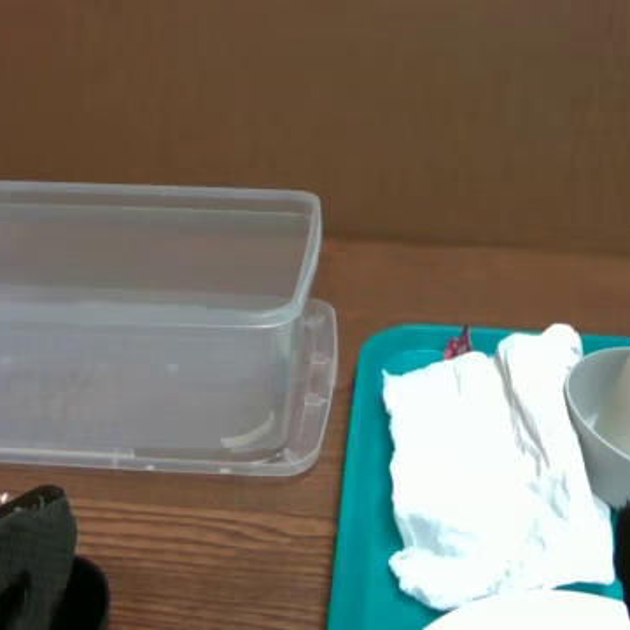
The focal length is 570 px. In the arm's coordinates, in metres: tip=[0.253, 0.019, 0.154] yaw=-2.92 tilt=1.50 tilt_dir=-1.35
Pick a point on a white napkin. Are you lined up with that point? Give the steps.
White napkin: at (504, 522)
Where the gripper would land if it went straight down: below the picture
Error right in the picture ≈ 0.082 m
Error up in the picture ≈ 0.123 m
Picture right, in the arm's axes = (cos(yaw), sin(yaw)) = (cos(-2.92), sin(-2.92)) = (-0.976, -0.220)
Picture up, in the arm's axes = (-sin(yaw), cos(yaw)) = (0.220, -0.976)
Move = error right × picture right + error up × picture up = 0.082 × (-0.976, -0.220) + 0.123 × (0.220, -0.976) = (-0.053, -0.138) m
Goal = tip + move = (0.253, 0.019) + (-0.053, -0.138) = (0.200, -0.119) m
Length of the move = √((-0.053)² + (-0.138)²) = 0.148 m
Lined up (within 0.02 m)? 0.148 ≥ 0.02, so no
